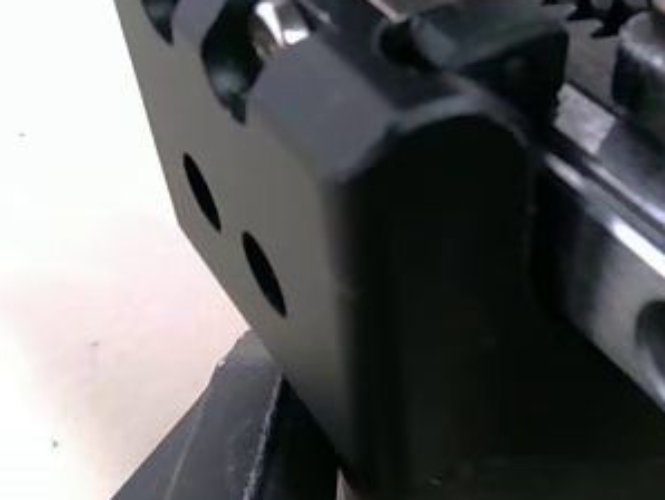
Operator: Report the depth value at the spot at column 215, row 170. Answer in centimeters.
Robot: 6.5 cm, roughly.
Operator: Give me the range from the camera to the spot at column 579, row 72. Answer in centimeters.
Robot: Around 5.7 cm.
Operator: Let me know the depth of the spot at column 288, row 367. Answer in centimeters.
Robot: 6.6 cm from the camera.
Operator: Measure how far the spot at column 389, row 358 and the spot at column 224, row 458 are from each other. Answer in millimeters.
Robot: About 19 mm, straight-line.
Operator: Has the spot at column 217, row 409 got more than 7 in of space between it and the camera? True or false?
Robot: false
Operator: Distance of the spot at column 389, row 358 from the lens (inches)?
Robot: 2.2 in or so.
